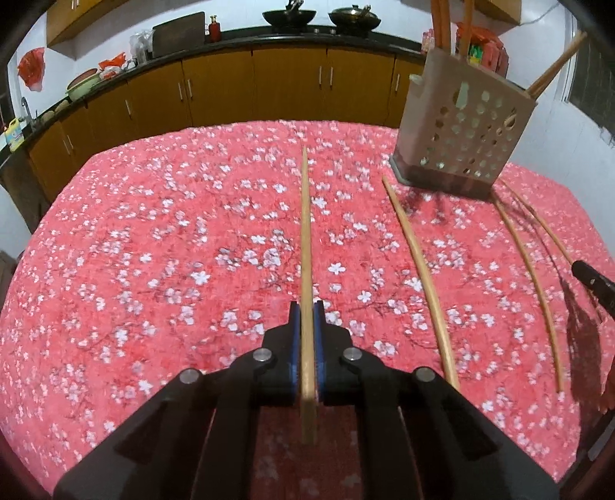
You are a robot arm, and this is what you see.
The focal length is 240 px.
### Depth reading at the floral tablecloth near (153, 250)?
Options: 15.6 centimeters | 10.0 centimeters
15.6 centimeters

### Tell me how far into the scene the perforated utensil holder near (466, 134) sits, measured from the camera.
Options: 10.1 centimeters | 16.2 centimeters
16.2 centimeters

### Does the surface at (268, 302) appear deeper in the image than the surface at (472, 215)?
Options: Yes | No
No

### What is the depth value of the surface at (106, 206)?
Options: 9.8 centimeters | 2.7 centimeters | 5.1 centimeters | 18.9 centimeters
18.9 centimeters

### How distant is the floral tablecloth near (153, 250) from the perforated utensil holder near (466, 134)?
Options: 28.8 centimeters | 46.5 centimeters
28.8 centimeters

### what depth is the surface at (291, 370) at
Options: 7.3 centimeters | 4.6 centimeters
7.3 centimeters

